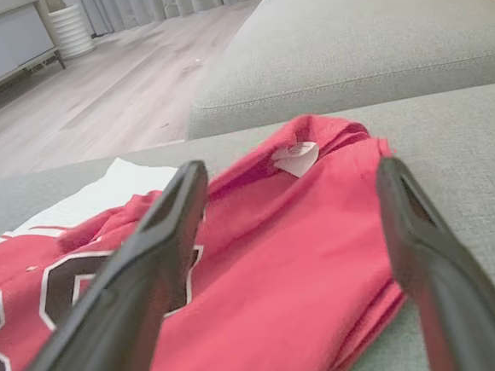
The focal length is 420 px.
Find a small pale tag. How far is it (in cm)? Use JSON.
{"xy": [294, 159], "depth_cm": 29.7}
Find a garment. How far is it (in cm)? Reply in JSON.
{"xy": [294, 295], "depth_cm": 20.9}
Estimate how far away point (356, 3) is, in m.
0.834
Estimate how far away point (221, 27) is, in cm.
281.5
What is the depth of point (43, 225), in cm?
33.0
